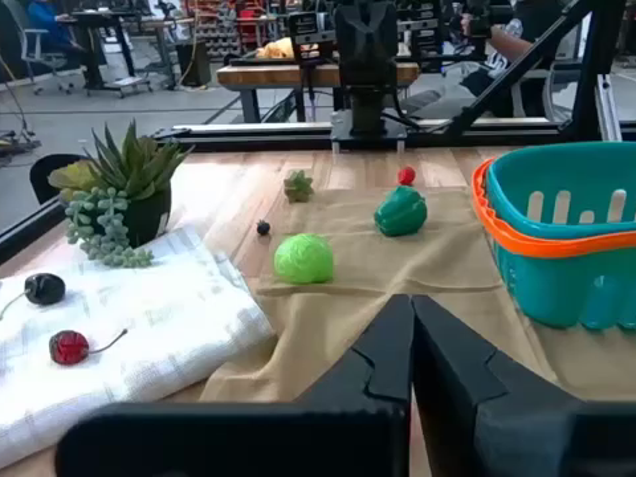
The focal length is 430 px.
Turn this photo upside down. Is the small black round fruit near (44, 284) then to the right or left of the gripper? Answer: right
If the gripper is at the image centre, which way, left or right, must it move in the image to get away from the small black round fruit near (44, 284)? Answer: right
